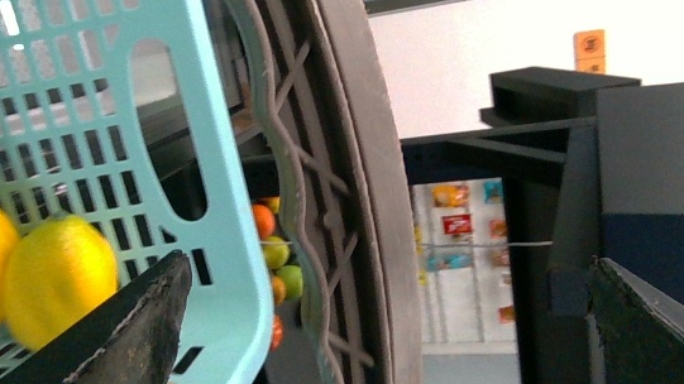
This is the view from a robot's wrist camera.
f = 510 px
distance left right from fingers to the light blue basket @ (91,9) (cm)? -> Left by 14.9 cm.
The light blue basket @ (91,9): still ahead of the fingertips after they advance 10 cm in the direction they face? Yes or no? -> Yes.
